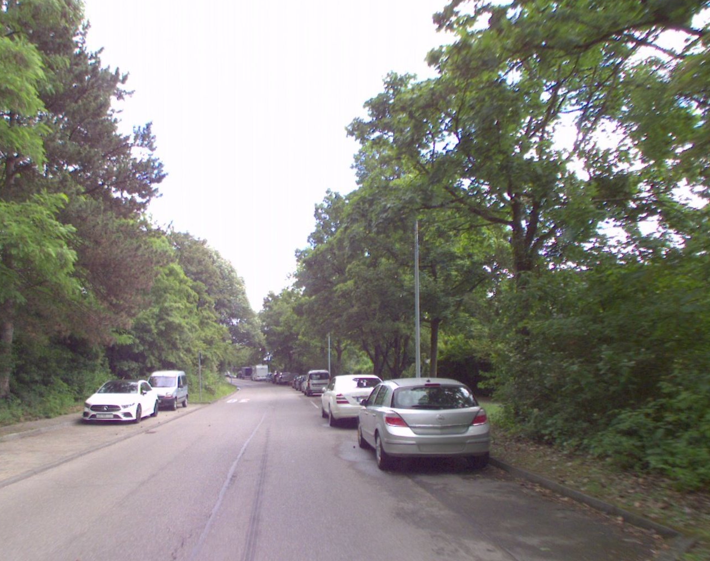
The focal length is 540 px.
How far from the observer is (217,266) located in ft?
214

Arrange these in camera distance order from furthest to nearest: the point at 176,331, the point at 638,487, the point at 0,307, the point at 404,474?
1. the point at 176,331
2. the point at 0,307
3. the point at 404,474
4. the point at 638,487

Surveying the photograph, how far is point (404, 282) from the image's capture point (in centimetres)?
2388

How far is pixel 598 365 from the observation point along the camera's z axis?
25.4ft

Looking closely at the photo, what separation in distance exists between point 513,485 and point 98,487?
559cm

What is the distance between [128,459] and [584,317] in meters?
7.88

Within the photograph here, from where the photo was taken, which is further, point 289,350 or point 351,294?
point 289,350

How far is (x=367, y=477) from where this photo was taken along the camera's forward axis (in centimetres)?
769

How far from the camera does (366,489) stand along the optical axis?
6922 millimetres

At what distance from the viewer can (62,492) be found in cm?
617

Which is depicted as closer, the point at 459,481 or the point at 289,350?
the point at 459,481

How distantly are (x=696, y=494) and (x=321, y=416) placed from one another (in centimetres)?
1404

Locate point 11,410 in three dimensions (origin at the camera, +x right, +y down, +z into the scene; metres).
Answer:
(-10.94, 3.95, 15.04)

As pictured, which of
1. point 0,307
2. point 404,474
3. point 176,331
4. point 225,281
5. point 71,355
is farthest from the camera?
point 225,281

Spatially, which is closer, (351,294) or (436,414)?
(436,414)

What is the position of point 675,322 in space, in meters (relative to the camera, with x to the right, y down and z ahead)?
(3.99, 0.61, 7.93)

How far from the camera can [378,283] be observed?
2018 cm

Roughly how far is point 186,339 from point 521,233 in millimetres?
23457

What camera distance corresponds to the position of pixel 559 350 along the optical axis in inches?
347

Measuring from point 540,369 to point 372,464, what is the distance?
10.3 ft

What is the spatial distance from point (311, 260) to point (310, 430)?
15.6m

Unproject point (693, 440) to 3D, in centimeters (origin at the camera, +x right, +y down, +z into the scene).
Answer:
(368, 182, 672)

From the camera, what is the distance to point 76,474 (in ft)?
24.5
